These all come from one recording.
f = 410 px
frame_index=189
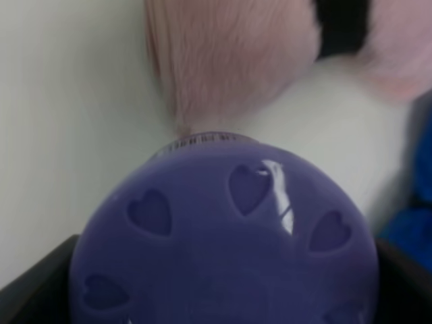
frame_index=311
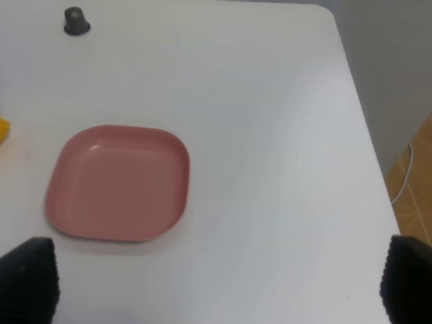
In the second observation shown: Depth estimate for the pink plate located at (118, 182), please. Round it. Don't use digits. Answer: Forty-three centimetres.
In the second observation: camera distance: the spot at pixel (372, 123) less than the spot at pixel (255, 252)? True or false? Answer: False.
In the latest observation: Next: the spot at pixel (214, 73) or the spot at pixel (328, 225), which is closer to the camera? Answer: The spot at pixel (328, 225).
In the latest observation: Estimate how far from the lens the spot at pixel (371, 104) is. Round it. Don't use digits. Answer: Ninety-four centimetres.
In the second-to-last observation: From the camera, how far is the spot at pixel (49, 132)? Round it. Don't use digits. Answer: Twenty-two centimetres.
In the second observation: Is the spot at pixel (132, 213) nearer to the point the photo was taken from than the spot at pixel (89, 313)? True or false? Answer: False.
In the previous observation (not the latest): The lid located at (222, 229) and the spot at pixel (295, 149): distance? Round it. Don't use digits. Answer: Fifteen centimetres.
